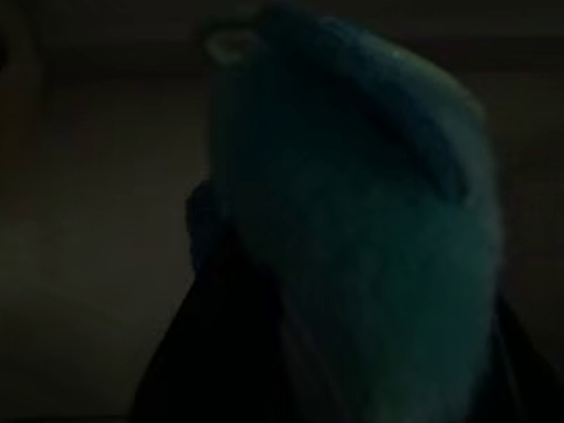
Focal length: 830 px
**i need the depth for the spot at pixel (351, 79)
Measure in centimetres. A rough figure will do. Just the number.**
7

**i need the depth for the spot at pixel (363, 86)
Measure in centimetres. A rough figure will do. Just the number.**
7

**From the camera's point of view, is the spot at pixel (419, 368) more than 9 centimetres away?**
no

**Could you estimate how far the spot at pixel (260, 183) is from the camera in centimetres? A rough figure will do. Just the number.**
7

